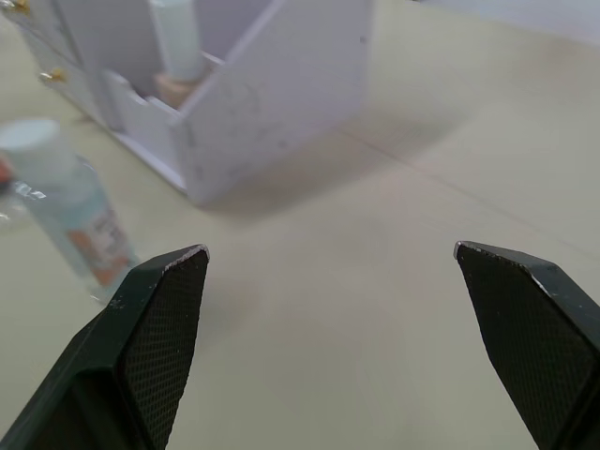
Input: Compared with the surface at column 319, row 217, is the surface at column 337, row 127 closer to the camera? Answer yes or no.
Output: no
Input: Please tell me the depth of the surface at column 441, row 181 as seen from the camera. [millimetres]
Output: Around 280 mm.
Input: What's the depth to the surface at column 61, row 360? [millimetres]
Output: Depth: 58 mm.
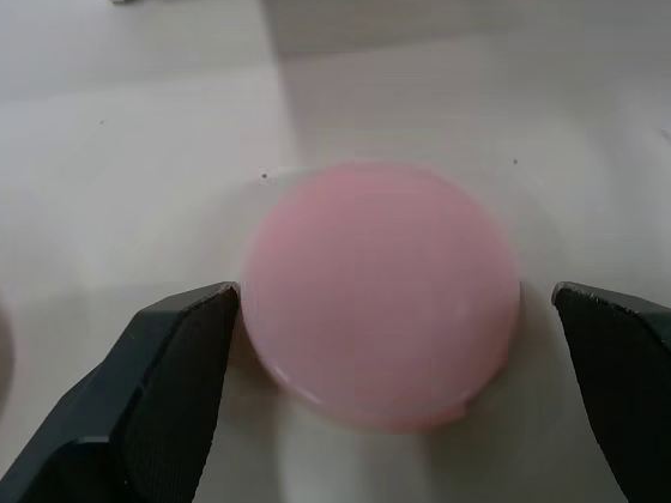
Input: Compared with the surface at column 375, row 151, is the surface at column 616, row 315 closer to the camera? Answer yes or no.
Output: yes
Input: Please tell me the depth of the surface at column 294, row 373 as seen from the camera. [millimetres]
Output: Around 86 mm.
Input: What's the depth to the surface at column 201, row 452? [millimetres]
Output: Depth: 82 mm.
